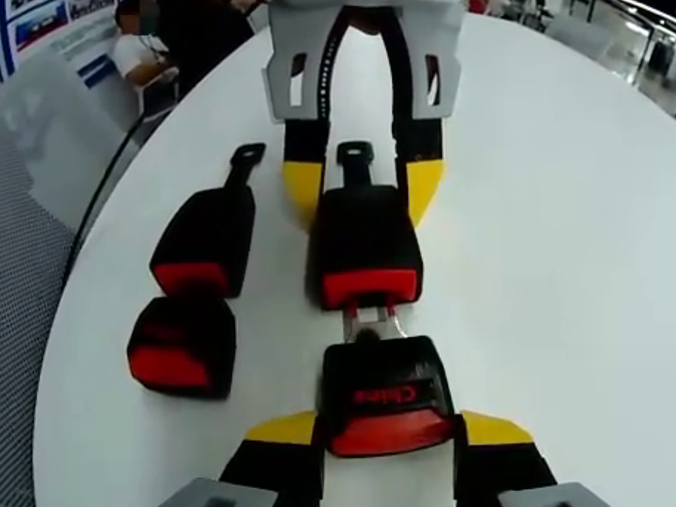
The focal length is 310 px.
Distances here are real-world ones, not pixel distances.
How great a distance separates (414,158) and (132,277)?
202 millimetres

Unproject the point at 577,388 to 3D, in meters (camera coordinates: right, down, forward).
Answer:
(0.125, 0.072, 0.119)

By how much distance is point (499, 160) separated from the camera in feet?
0.79

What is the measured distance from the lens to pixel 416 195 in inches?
6.92

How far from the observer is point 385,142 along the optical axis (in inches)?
10.30

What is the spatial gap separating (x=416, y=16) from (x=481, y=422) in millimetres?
180

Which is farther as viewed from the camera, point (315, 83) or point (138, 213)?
point (138, 213)

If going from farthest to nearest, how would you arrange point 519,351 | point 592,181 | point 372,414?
point 592,181
point 519,351
point 372,414

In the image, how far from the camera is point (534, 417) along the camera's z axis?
0.376ft

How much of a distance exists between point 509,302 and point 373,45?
21.65 inches

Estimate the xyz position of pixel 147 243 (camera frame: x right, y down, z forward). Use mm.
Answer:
(-145, -9, 206)

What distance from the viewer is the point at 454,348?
0.14 meters

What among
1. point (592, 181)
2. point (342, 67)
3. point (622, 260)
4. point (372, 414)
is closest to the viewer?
point (372, 414)

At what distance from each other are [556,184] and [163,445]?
1.111 feet

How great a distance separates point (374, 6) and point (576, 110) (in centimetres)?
41.0

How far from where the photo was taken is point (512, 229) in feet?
0.62

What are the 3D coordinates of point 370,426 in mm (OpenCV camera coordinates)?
(10, 62, 100)

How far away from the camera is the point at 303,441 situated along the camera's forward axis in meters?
0.08

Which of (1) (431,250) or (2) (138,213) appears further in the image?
(2) (138,213)

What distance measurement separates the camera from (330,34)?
12.8cm

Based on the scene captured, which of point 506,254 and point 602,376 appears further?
point 506,254

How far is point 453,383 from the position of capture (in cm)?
13.2

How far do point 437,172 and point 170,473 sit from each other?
8.59 inches
